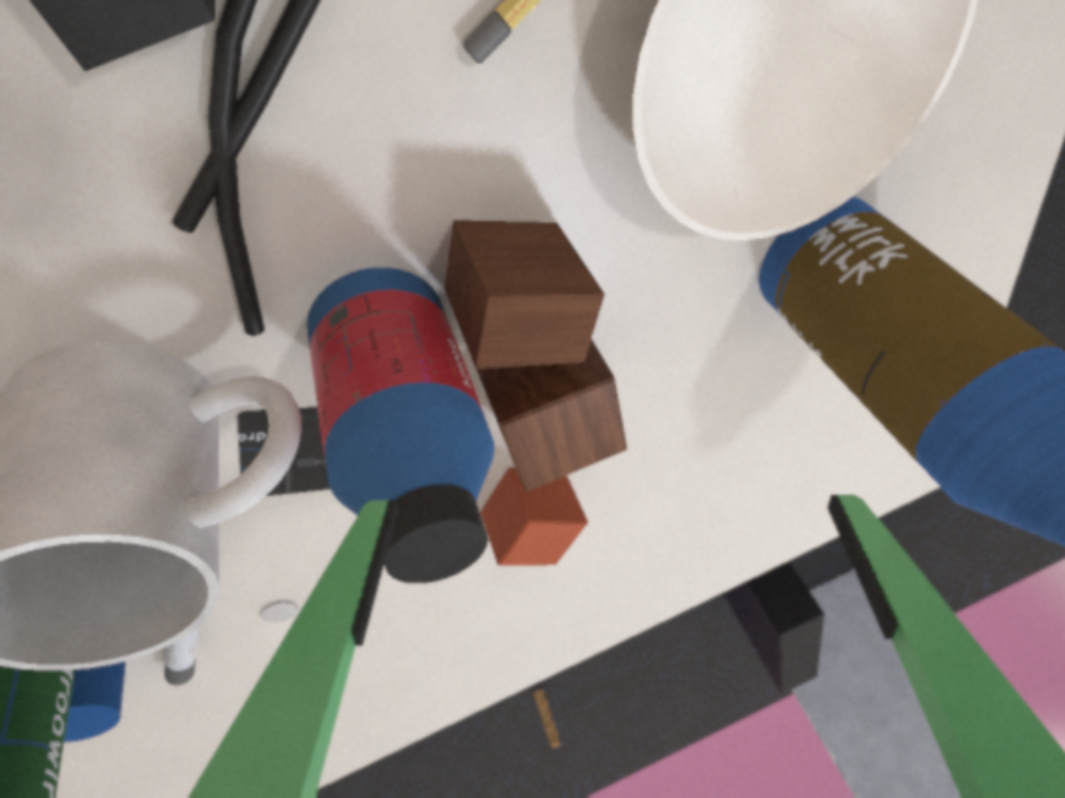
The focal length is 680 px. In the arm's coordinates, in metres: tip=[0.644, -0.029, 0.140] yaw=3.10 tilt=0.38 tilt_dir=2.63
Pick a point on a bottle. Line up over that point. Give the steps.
Bottle: at (401, 417)
Going straight down, the gripper lands at: (457, 191)
Offset right in the image ≈ -0.038 m
Offset up in the image ≈ -0.025 m
Image right, in the arm's axes = (cos(yaw), sin(yaw)) = (cos(3.10), sin(3.10)) = (-0.999, 0.042)
Image up, in the arm's axes = (-sin(yaw), cos(yaw)) = (-0.042, -0.999)
Move = offset right × image right + offset up × image up = -0.038 × (-0.999, 0.042) + (-0.025) × (-0.042, -0.999) = (0.039, 0.023) m
Goal = tip + move = (0.644, -0.029) + (0.039, 0.023) = (0.683, -0.006) m
Length of the move = √(0.039² + 0.023²) = 0.045 m
Already lined up (within 0.02 m)? 0.045 ≥ 0.02, so no
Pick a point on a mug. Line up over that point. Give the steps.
Mug: at (119, 479)
Going straight down, the gripper lands at: (457, 191)
Offset right in the image ≈ -0.120 m
Offset up in the image ≈ -0.034 m
Image right, in the arm's axes = (cos(yaw), sin(yaw)) = (cos(3.10), sin(3.10)) = (-0.999, 0.042)
Image up, in the arm's axes = (-sin(yaw), cos(yaw)) = (-0.042, -0.999)
Move = offset right × image right + offset up × image up = -0.120 × (-0.999, 0.042) + (-0.034) × (-0.042, -0.999) = (0.121, 0.029) m
Goal = tip + move = (0.644, -0.029) + (0.121, 0.029) = (0.765, 0.000) m
Length of the move = √(0.121² + 0.029²) = 0.124 m
Already lined up (within 0.02 m)? 0.124 ≥ 0.02, so no
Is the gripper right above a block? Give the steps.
Block: at (520, 293)
Going straight down, the gripper lands at: (457, 191)
Offset right in the image ≈ 0.009 m
Offset up in the image ≈ -0.013 m
Image right, in the arm's axes = (cos(yaw), sin(yaw)) = (cos(3.10), sin(3.10)) = (-0.999, 0.042)
Image up, in the arm's axes = (-sin(yaw), cos(yaw)) = (-0.042, -0.999)
Move = offset right × image right + offset up × image up = 0.009 × (-0.999, 0.042) + (-0.013) × (-0.042, -0.999) = (-0.008, 0.013) m
Goal = tip + move = (0.644, -0.029) + (-0.008, 0.013) = (0.636, -0.016) m
Length of the move = √((-0.008)² + 0.013²) = 0.015 m
Lined up (within 0.02 m)? 0.015 < 0.02, so yes
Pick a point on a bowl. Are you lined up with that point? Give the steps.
Bowl: at (792, 78)
Going straight down, the gripper lands at: (457, 191)
Offset right in the image ≈ 0.131 m
Offset up in the image ≈ 0.022 m
Image right, in the arm's axes = (cos(yaw), sin(yaw)) = (cos(3.10), sin(3.10)) = (-0.999, 0.042)
Image up, in the arm's axes = (-sin(yaw), cos(yaw)) = (-0.042, -0.999)
Move = offset right × image right + offset up × image up = 0.131 × (-0.999, 0.042) + 0.022 × (-0.042, -0.999) = (-0.132, -0.016) m
Goal = tip + move = (0.644, -0.029) + (-0.132, -0.016) = (0.512, -0.045) m
Length of the move = √((-0.132)² + (-0.016)²) = 0.133 m
Lined up (within 0.02 m)? 0.133 ≥ 0.02, so no
